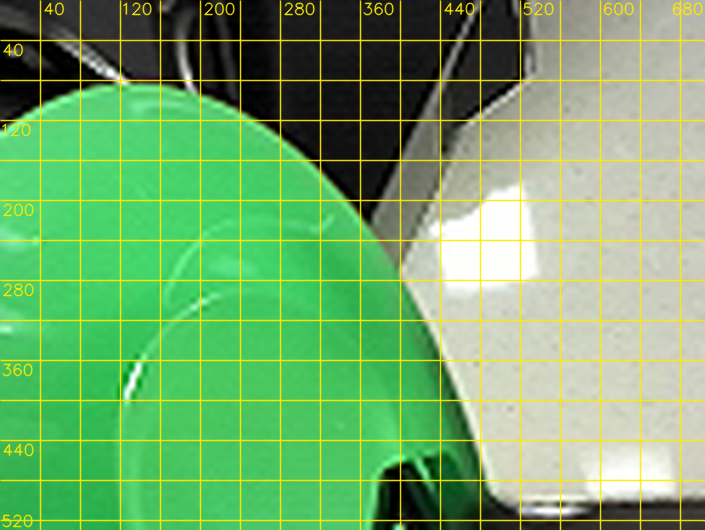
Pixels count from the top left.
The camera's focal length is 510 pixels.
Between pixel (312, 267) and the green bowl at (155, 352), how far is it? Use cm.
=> I'd say 8.1 cm.
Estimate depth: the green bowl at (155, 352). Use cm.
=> Depth: 19.1 cm.
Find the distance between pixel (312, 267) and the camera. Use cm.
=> I'd estimate 15.1 cm.
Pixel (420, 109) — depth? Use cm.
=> Around 40.2 cm.
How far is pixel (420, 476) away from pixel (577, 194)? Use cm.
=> Around 67.2 cm, point to point.
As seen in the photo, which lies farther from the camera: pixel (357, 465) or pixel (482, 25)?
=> Looks like pixel (482, 25).
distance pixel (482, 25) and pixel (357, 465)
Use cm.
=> Close to 37.2 cm.
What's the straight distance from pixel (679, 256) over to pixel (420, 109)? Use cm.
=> Close to 47.5 cm.
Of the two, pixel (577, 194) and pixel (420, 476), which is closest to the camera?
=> I'd say pixel (420, 476).
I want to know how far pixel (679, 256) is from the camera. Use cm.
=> 67.3 cm from the camera.
